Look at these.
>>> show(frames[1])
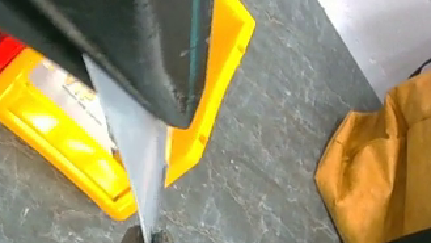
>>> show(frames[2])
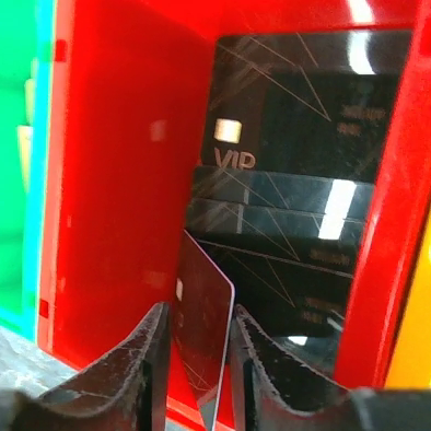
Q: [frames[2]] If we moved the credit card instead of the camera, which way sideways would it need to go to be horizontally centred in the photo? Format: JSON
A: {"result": "left"}
